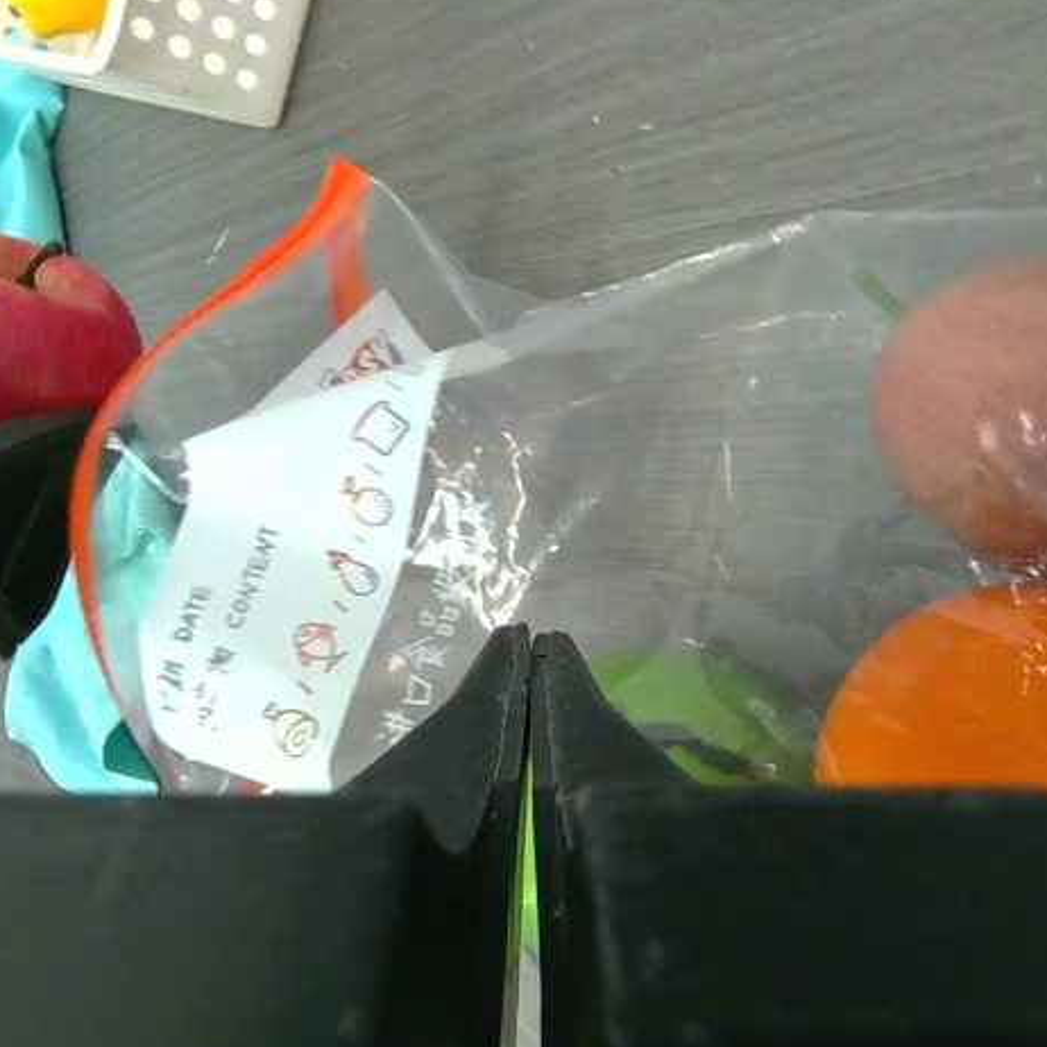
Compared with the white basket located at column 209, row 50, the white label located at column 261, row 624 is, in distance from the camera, closer.
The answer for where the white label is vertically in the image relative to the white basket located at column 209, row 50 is down.
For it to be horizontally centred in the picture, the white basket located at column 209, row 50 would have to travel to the right.
